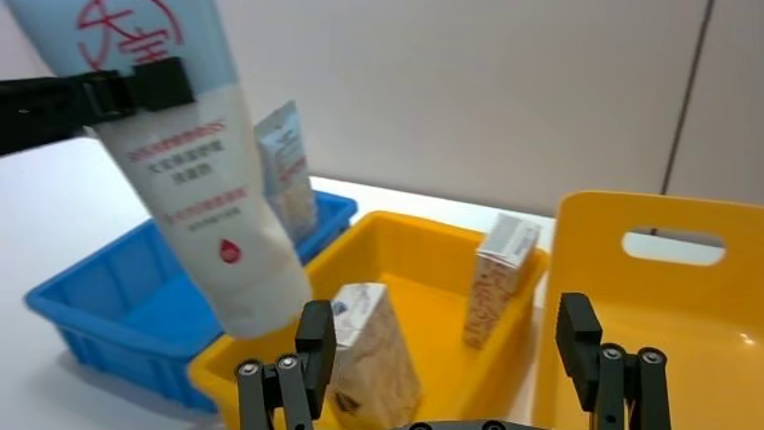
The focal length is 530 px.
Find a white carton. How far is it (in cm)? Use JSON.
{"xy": [502, 255], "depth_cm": 38.4}
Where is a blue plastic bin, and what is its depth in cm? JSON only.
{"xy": [126, 309], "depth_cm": 49.1}
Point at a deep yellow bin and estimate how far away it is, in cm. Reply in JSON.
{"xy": [751, 329], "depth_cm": 45.1}
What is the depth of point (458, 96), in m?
0.608
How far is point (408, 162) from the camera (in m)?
0.682
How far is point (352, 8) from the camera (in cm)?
59.6
